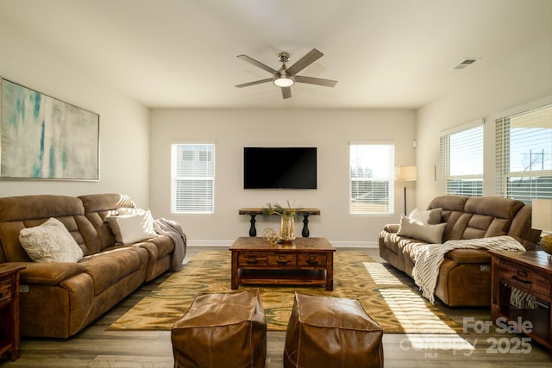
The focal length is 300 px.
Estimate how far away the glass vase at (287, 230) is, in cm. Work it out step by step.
Edges: (286, 214), (287, 242)
Real span ~ 35.3 cm
Span in pixels = sqrt((287 - 286)**2 + (242 - 214)**2) = 28 px
Depth = focal length * real span / span in pixels = 300 * 35.3 / 28 = 378.2 cm
